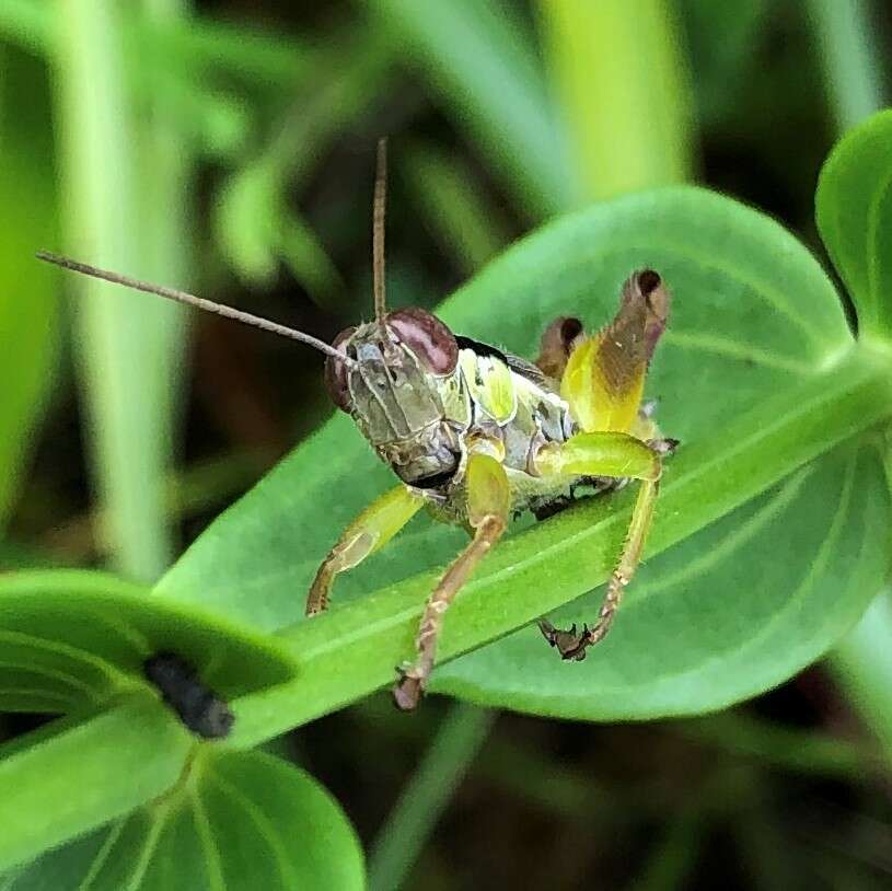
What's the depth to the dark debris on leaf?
4.5 cm
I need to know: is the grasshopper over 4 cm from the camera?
yes
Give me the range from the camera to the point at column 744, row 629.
5.4 cm
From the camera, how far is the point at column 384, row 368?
5.3 cm
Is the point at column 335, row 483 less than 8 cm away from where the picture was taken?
yes
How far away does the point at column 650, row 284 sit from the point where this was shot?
5.5 cm
